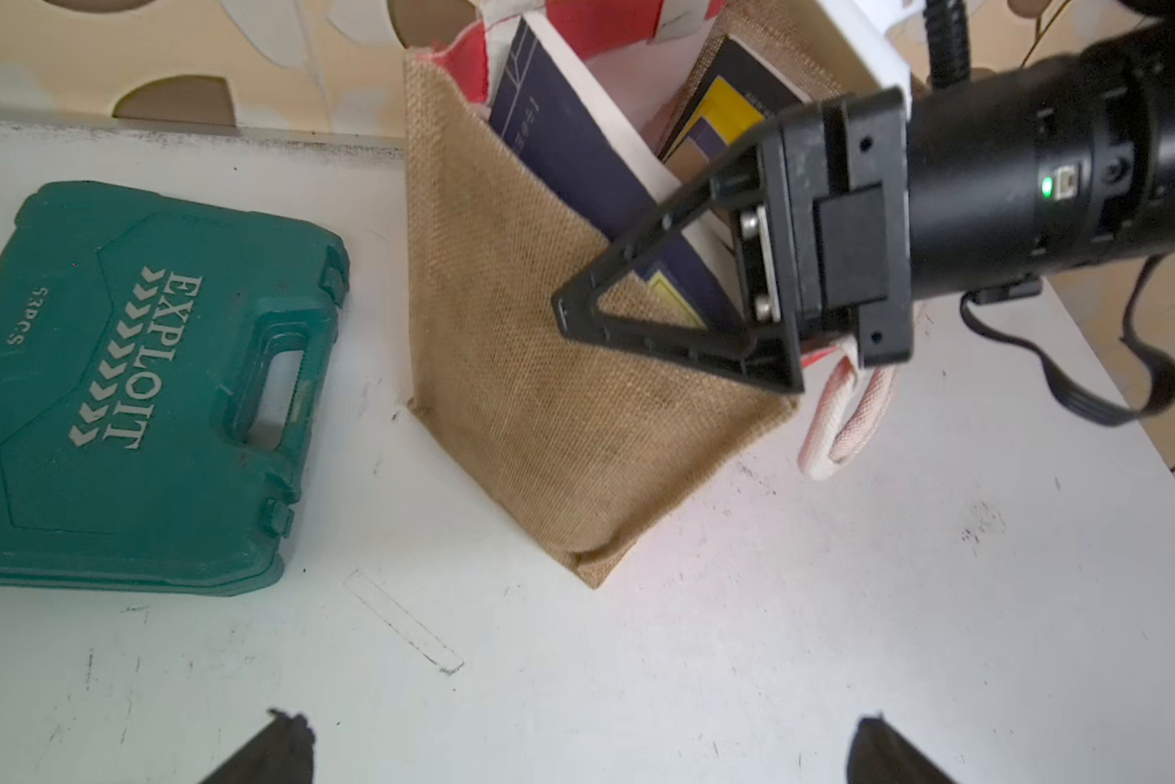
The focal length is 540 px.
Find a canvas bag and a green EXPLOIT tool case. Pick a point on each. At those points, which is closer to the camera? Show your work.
Canvas bag: pixel (591, 433), depth: about 25.9 cm
Green EXPLOIT tool case: pixel (69, 467), depth: about 29.1 cm
Compare the depths: 25.9 < 29.1
Closer: canvas bag
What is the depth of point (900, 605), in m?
0.428
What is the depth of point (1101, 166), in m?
0.145
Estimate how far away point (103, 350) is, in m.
0.320
